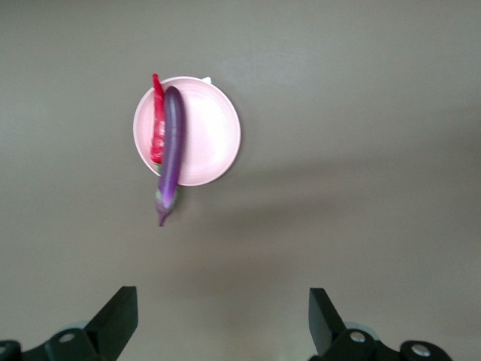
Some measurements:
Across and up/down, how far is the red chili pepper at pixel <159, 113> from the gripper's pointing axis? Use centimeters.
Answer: left 13.9 / up 15.7
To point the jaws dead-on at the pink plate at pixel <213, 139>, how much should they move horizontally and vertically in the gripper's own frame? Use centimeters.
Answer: left 4.6 / up 11.1
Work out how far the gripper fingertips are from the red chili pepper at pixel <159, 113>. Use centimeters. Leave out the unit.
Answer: 42.6
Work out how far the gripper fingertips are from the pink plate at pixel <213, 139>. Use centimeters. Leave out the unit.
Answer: 41.2
